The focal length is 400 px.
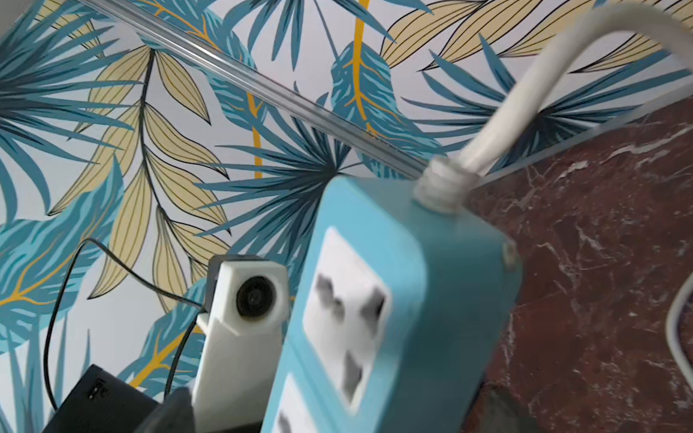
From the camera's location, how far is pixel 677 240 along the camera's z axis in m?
0.41

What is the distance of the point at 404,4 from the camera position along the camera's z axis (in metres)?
0.53

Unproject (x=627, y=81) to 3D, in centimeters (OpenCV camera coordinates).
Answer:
(35.7, -16.1, 50.9)

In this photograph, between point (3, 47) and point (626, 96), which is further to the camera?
point (3, 47)

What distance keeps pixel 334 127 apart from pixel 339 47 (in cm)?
22.2

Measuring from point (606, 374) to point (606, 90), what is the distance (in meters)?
0.33

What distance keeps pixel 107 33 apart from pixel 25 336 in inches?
21.09

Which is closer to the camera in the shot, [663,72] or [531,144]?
[663,72]

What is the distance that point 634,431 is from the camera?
384 millimetres

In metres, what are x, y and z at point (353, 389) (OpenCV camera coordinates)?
(0.001, 0.038, 0.100)

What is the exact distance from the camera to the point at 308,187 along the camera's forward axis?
33.26 inches

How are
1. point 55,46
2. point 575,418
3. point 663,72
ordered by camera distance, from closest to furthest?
point 575,418, point 663,72, point 55,46

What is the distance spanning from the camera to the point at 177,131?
781mm

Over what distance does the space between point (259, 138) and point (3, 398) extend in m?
0.57

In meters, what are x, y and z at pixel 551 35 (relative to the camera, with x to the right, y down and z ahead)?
(0.256, -0.212, 0.495)

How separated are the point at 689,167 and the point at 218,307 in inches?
18.82

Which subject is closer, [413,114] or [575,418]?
[575,418]

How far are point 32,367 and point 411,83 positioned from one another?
75.2cm

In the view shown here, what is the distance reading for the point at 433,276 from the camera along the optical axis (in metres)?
0.08

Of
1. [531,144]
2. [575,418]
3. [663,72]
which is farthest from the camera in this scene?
[531,144]

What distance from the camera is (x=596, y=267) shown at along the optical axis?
0.48 m

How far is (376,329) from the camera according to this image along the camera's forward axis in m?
0.09

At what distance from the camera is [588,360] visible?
45.0 cm
